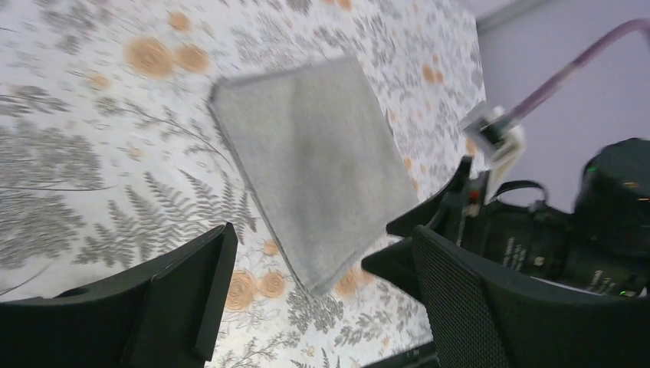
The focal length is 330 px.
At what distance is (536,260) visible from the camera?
251 millimetres

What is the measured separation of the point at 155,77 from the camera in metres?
0.31

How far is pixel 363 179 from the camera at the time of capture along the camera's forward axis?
470 millimetres

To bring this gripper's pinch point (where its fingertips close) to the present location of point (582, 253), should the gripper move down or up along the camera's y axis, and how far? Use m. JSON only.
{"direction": "down", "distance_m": 0.029}

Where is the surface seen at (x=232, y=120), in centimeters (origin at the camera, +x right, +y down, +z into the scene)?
(-10.1, -7.2, 35.3)

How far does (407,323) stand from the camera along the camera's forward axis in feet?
1.58

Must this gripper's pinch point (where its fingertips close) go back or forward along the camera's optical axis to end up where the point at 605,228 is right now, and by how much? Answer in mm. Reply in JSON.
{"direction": "forward", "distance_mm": 63}

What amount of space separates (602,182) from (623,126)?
0.61 meters

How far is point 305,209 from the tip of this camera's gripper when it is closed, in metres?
0.25

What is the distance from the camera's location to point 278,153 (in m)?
0.38

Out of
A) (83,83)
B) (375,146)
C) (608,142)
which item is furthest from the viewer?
(608,142)

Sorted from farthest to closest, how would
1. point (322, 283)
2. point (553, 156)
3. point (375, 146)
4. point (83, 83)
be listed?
point (553, 156) → point (375, 146) → point (322, 283) → point (83, 83)

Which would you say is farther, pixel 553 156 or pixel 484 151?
pixel 553 156

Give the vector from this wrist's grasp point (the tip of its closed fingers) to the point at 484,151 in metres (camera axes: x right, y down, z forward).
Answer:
(0.122, -0.046, 0.100)

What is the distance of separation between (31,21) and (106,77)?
59 millimetres

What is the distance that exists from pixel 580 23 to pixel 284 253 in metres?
0.80

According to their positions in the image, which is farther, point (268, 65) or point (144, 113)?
point (268, 65)

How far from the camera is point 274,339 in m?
0.34

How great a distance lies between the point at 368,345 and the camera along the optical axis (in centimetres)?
42.7

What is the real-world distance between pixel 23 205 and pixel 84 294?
0.24m

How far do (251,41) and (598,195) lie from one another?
361 millimetres

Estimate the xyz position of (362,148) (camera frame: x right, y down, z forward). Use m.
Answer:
(0.053, -0.057, 0.479)

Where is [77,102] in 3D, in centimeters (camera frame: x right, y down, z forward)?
(-20.4, -7.0, 26.6)

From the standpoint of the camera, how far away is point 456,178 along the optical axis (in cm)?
32.6

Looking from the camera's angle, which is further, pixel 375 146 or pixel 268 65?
pixel 375 146

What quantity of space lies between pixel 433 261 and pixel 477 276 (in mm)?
34

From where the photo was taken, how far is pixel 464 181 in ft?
1.05
